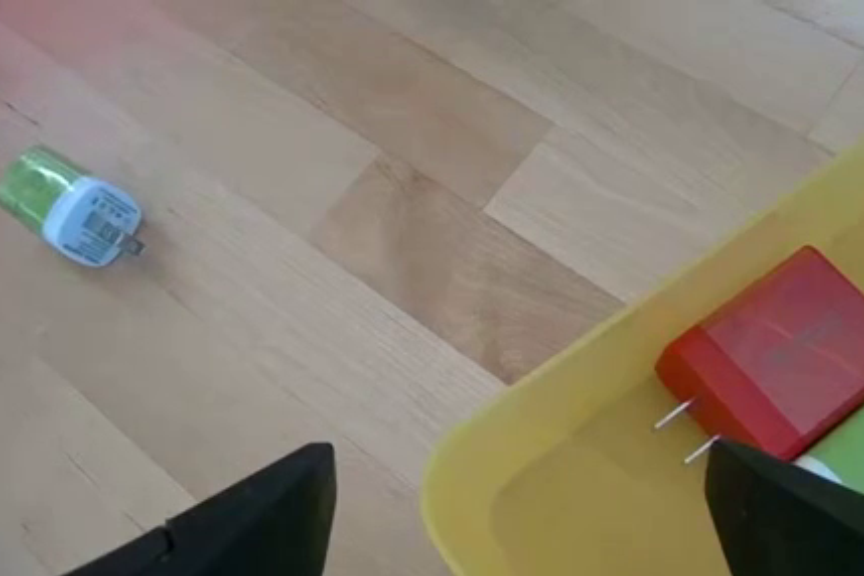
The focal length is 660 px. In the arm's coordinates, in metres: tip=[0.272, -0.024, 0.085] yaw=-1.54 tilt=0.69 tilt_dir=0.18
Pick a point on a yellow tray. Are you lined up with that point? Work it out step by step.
Yellow tray: pixel (562, 500)
Going straight down, the gripper lands at: (542, 526)
Gap right in the picture: about 0.006 m
Gap up in the picture: about 0.008 m
Picture right, in the arm's axes = (cos(yaw), sin(yaw)) = (cos(-1.54), sin(-1.54)) = (0.031, -1.000)
Picture up, in the arm's axes = (-sin(yaw), cos(yaw)) = (1.000, 0.031)
Move = gap right * picture right + gap up * picture up = 0.006 * (0.031, -1.000) + 0.008 * (1.000, 0.031) = (0.008, -0.006) m
New position = tip + move = (0.272, -0.024) + (0.008, -0.006) = (0.280, -0.030) m
Length of the move = sqrt(0.008^2 + (-0.006)^2) = 0.010 m
Lined up (within 0.02 m)? 0.010 < 0.02, so yes
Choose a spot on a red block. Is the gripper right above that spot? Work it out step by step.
Red block: pixel (790, 353)
Going straight down, the gripper lands at: (542, 526)
Gap right in the picture: about 0.071 m
Gap up in the picture: about 0.045 m
Picture right, in the arm's axes = (cos(yaw), sin(yaw)) = (cos(-1.54), sin(-1.54)) = (0.031, -1.000)
Picture up, in the arm's axes = (-sin(yaw), cos(yaw)) = (1.000, 0.031)
Move = gap right * picture right + gap up * picture up = 0.071 * (0.031, -1.000) + 0.045 * (1.000, 0.031) = (0.047, -0.070) m
New position = tip + move = (0.272, -0.024) + (0.047, -0.070) = (0.319, -0.094) m
Length of the move = sqrt(0.047^2 + (-0.070)^2) = 0.084 m
Lined up (within 0.02 m)? 0.084 >= 0.02, so no
